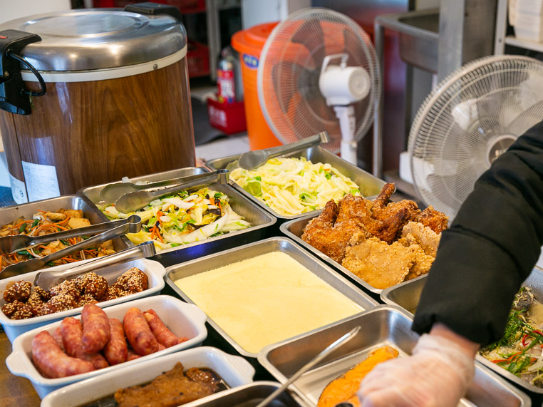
The orange plastic bin lies at roughly 2.75 meters from the camera.
The serving tong seen at (94, 265) appears at a camera distance of 1.46 meters.
Seen from the camera, the clear plastic glove lies at a depth of 1.05 meters.
